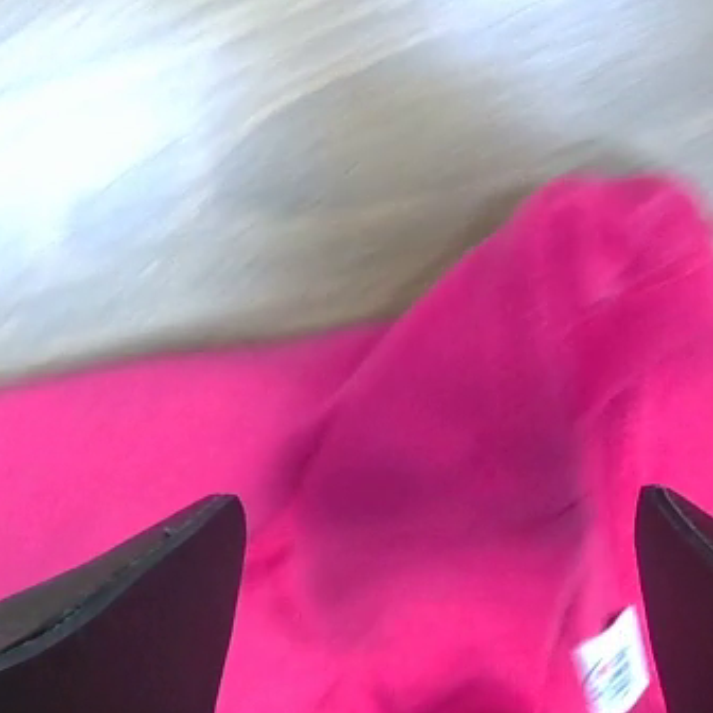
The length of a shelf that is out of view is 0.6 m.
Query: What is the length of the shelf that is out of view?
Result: 0.6 m
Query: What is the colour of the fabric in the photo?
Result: The fabric is bright pink.
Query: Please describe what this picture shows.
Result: The picture shows a rumpled piece of bright pink cloth with a white tag, lying on a pale, streaked surface, with two dark gripper fingers at the lower edges.
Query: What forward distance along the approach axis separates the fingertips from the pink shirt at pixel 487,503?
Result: 2.3 cm
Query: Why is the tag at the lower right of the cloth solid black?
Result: The tag is not solid black; it is white with some darker markings.
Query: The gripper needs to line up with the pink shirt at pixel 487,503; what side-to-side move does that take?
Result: 1.0 cm right
